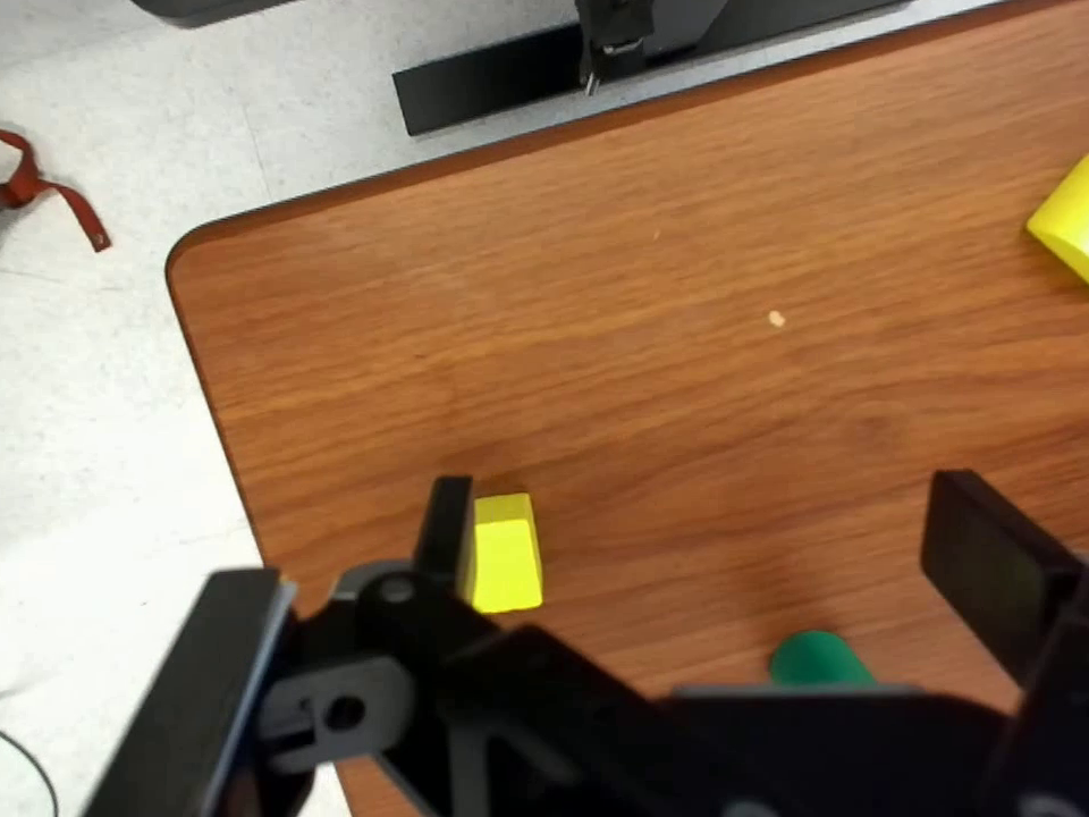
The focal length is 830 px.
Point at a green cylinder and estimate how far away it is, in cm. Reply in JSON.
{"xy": [820, 662], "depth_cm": 28.3}
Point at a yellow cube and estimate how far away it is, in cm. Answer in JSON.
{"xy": [509, 553], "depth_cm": 24.7}
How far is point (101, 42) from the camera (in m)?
0.921
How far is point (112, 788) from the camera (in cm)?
8.0
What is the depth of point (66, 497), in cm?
100.2
